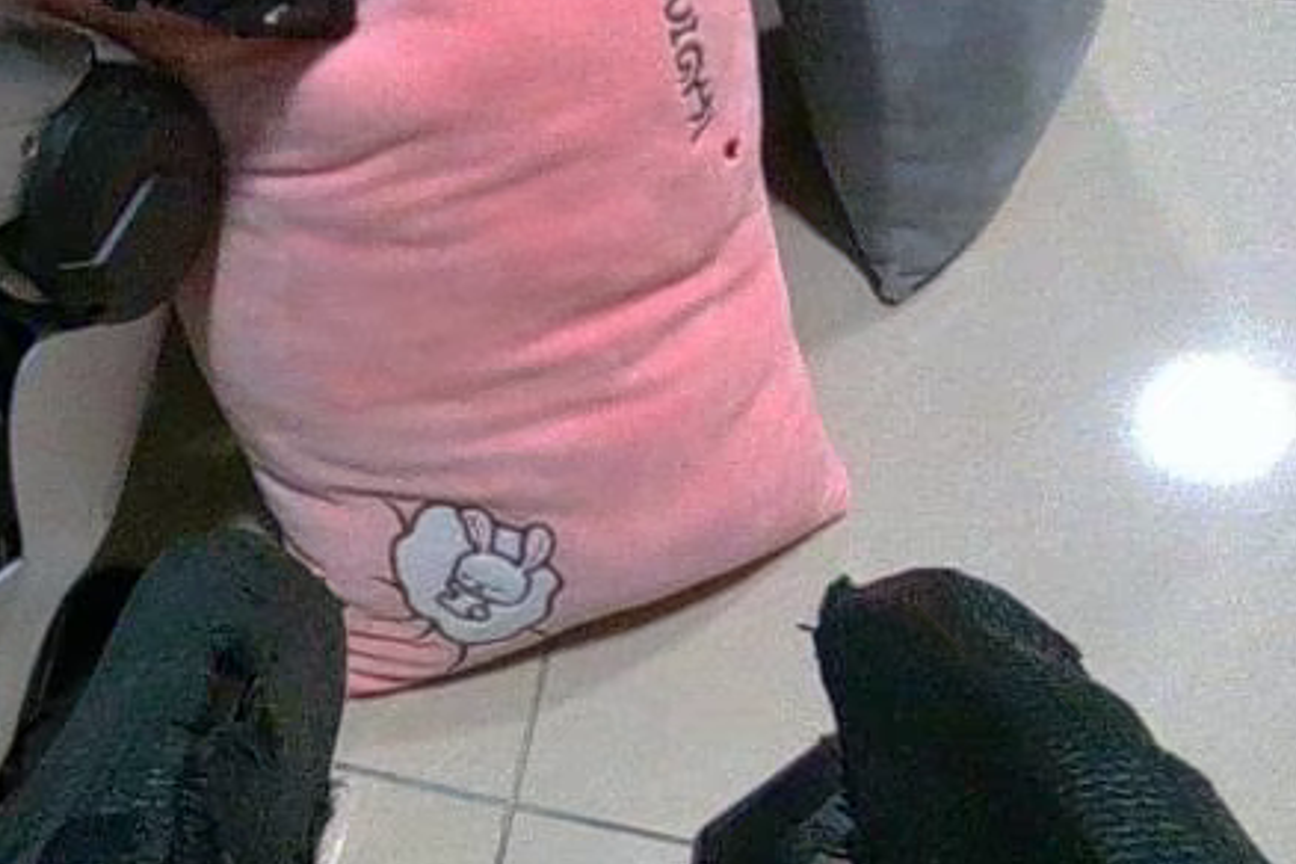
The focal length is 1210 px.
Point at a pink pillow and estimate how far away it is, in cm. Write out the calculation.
Pixel: (486, 315)
Edges: (197, 343), (755, 70)
Size in the image = sqrt((755 - 197)^2 + (343 - 70)^2) = 621 px
Physical size: about 24.3 cm
Distance = focal length * physical size / size in the image = 1210 * 24.3 / 621 = 47.3 cm
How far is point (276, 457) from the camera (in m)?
0.506
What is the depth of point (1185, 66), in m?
0.698
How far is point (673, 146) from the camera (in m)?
0.445
